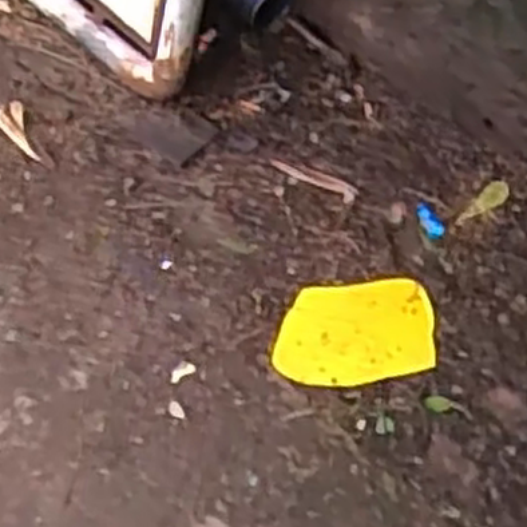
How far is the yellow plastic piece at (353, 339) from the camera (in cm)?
145.1
